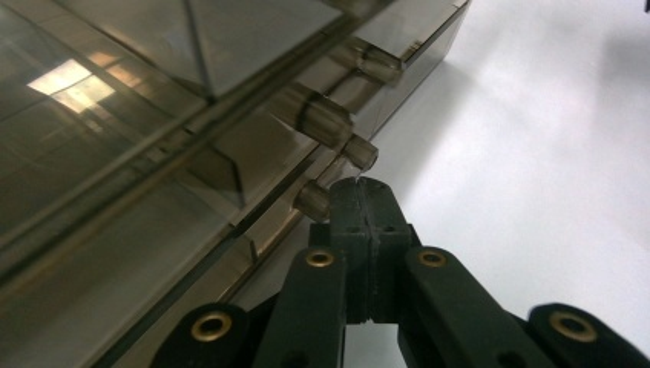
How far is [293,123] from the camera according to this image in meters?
0.075

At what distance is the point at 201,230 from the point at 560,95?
20.0 cm

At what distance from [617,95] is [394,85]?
0.178 m

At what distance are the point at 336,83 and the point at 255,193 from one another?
3.4 cm

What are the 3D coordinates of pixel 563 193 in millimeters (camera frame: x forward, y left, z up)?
(142, -103, -5)

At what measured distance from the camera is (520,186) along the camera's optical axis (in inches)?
5.55

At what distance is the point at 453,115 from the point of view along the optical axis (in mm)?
159

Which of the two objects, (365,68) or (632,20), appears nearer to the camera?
(365,68)

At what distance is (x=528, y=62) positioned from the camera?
0.193 metres

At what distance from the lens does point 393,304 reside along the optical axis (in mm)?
64

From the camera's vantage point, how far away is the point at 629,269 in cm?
12.6

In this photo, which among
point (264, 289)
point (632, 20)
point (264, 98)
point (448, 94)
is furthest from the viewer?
point (632, 20)

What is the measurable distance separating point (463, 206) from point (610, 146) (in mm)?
96

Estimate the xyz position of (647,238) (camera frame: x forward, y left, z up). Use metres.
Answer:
(0.135, -0.132, -0.022)

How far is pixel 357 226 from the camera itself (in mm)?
65

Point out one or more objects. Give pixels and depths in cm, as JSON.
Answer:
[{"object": "small round drawer knob", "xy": [313, 201], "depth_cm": 9.3}]

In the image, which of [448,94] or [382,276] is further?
[448,94]

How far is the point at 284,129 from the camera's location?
0.239 feet
